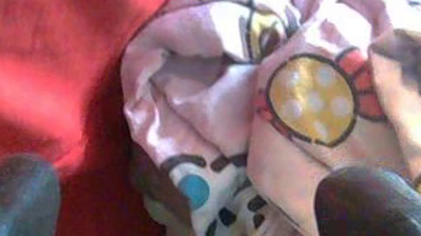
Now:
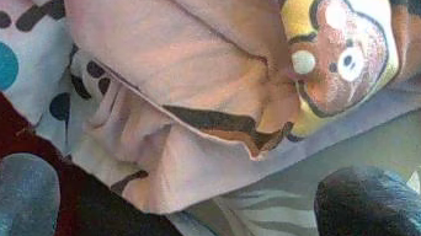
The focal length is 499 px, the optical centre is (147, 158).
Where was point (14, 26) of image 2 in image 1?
[209, 167]
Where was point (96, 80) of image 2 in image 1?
[252, 214]
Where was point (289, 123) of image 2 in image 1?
out of view
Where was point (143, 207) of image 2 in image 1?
out of view
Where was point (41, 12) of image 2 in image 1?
[227, 161]
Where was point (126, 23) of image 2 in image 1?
[294, 179]
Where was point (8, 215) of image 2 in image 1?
on the gripper
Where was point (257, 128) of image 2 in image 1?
out of view
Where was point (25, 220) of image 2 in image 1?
on the gripper
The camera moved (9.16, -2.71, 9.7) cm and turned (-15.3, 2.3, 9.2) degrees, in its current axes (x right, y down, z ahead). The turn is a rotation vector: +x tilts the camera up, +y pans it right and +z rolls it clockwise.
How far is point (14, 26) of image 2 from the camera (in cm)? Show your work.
In image 1: (209, 167)
Lens distortion: small
Without the rotation = (209, 167) rotated by (15.3, -2.3, -9.2) degrees = (180, 23)
Disparity in x = 180 - 14 = 166 px
Pixels from centre = 180 - 147 = 33 px
Depth = (focal length × move right - pixels from centre × move ahead) / disparity = (499 × 9.16 - 33 × 9.7) / 166 = (4570.84 - 320.1) / 166 = 4250.74 / 166 = 25.6 cm
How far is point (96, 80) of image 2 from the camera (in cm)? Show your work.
In image 1: (252, 214)
Lens distortion: small
Without the rotation = (252, 214) rotated by (15.3, -2.3, -9.2) degrees = (229, 64)
Disparity in x = 229 - 96 = 133 px
Pixels from centre = 229 - 147 = 82 px
Depth = (focal length × move right - pixels from centre × move ahead) / disparity = (499 × 9.16 - 82 × 9.7) / 133 = (4570.84 - 795.4) / 133 = 3775.44 / 133 = 28.4 cm
